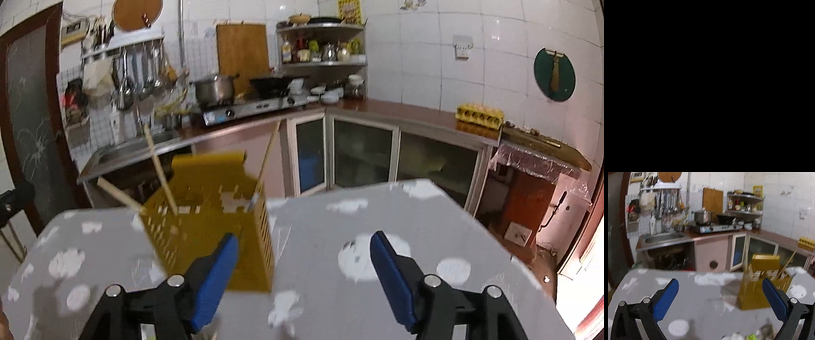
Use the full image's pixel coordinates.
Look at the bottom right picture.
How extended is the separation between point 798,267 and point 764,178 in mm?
1932

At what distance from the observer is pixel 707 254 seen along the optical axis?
1267 mm

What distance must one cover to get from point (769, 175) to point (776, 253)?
5.143 feet

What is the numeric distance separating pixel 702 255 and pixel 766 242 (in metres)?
0.906

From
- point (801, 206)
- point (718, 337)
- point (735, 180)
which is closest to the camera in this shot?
point (718, 337)

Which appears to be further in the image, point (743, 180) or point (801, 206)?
point (743, 180)

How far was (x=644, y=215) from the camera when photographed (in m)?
1.068

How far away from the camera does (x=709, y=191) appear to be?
1465mm

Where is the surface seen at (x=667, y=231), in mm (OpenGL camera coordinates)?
(-588, 310, -1248)

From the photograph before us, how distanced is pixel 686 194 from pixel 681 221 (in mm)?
433

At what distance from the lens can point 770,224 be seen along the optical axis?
164.6 centimetres

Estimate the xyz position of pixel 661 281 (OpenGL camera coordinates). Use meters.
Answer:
(-0.218, -0.111, -0.391)

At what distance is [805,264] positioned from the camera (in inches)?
33.29

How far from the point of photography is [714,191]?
1512 millimetres

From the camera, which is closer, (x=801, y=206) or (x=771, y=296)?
(x=771, y=296)

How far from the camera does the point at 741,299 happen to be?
0.289 metres

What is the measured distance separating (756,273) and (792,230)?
1.674m

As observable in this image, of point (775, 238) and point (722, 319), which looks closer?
point (722, 319)

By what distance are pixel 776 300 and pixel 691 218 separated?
1594mm

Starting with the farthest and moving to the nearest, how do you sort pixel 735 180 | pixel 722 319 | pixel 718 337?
pixel 735 180, pixel 722 319, pixel 718 337

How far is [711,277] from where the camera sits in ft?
1.436

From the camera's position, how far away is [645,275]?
40.6cm

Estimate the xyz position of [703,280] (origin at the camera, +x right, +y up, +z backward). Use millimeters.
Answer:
(-34, -103, -420)
